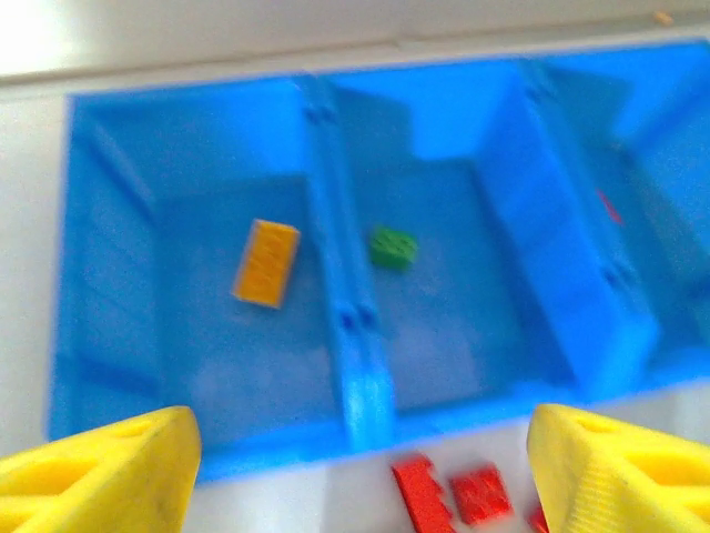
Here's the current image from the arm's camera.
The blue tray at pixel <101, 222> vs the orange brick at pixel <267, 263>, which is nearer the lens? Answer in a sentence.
The blue tray sits closer.

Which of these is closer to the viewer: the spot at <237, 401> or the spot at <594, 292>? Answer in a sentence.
The spot at <594, 292> is closer to the camera.

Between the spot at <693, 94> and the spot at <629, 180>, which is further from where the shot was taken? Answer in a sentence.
The farther one is the spot at <629, 180>.

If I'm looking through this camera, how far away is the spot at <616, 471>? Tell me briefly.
About 6.4 cm.

